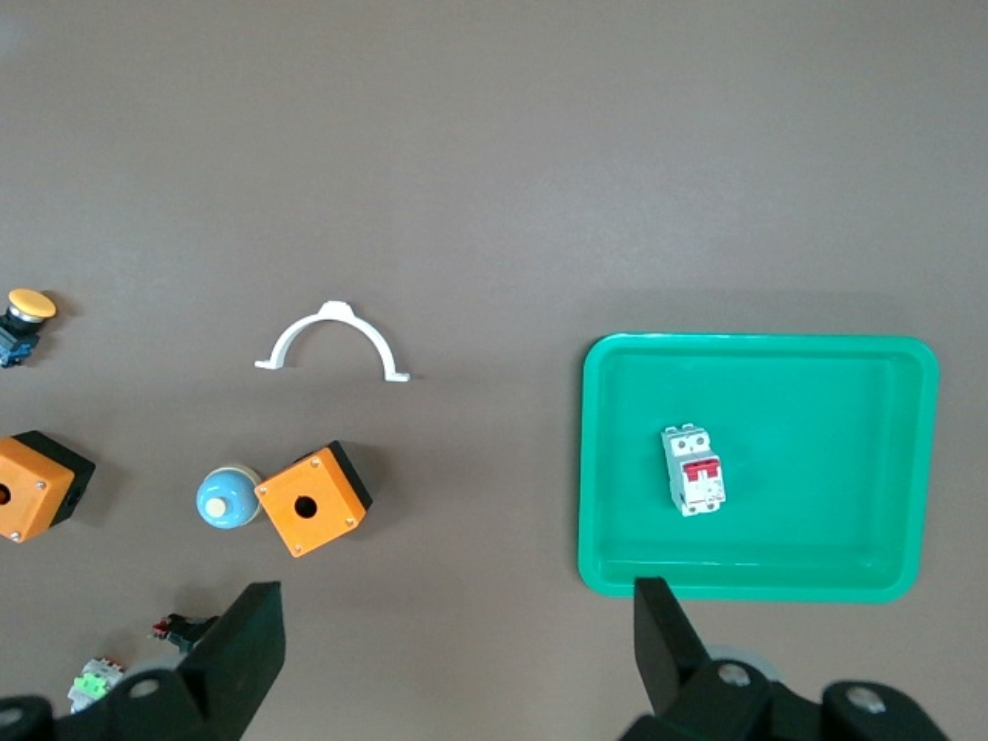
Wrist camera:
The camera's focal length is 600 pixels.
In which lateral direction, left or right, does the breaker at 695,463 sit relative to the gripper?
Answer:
Right, that's it.
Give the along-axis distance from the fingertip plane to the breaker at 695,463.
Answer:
Approx. 0.361 metres.
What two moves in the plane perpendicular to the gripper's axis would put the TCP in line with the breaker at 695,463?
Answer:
Move 0.190 metres right and 0.064 metres down.
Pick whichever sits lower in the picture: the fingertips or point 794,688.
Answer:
Point 794,688 is lower in the picture.
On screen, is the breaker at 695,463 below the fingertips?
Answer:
No.
